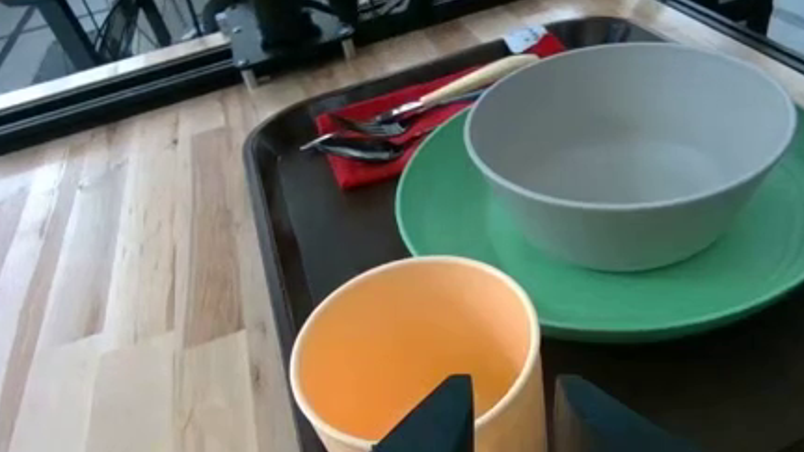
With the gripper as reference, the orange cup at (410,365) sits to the left.
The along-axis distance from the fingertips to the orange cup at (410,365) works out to 14.1 cm.
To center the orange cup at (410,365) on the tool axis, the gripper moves 3.6 cm to the left and 5.9 cm down.
